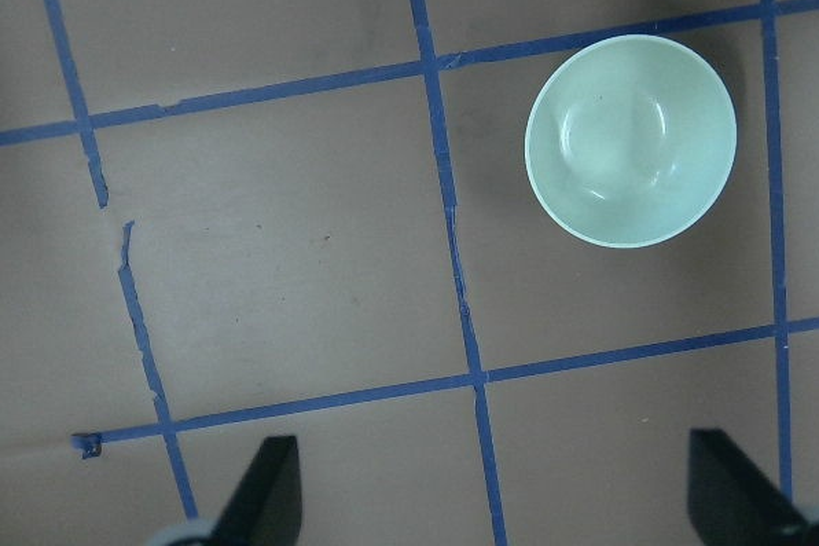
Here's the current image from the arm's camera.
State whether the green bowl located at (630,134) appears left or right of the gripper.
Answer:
Right
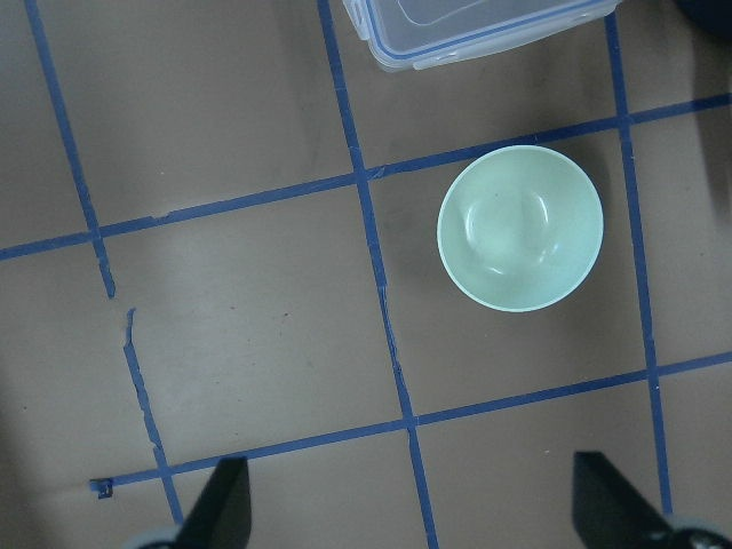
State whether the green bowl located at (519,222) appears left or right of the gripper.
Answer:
Right
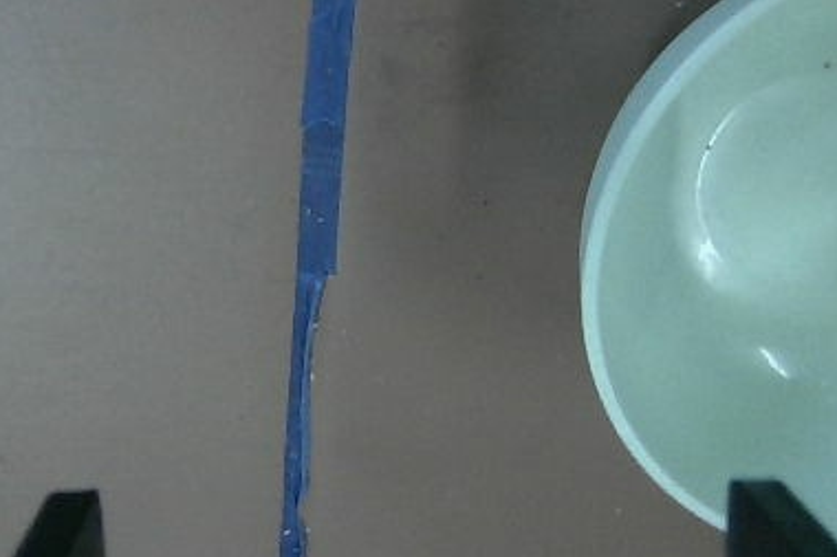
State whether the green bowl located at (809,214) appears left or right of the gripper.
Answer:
Right
